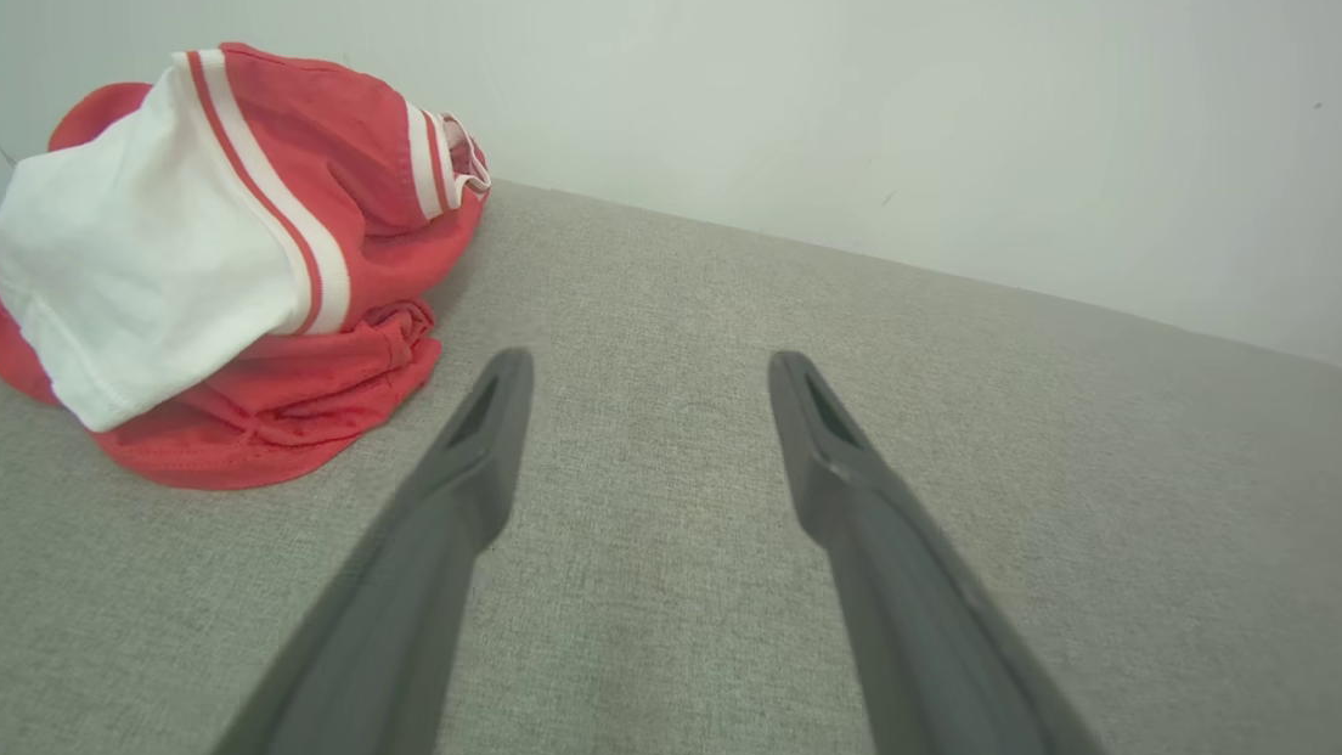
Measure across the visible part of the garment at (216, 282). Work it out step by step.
Real size ~ 16.1 cm
Opposite edges: (122, 464), (330, 63)
Apparent size = sqrt((330 - 122)**2 + (464 - 63)**2) = 452 px
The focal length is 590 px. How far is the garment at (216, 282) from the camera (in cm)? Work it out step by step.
Depth = focal length * real size / apparent size = 590 * 16.1 / 452 = 21.0 cm
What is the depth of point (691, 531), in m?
0.224
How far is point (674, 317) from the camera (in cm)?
32.8
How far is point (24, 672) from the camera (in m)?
0.158
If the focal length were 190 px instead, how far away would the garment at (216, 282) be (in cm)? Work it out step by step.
Depth = focal length * real size / apparent size = 190 * 16.1 / 452 = 6.8 cm
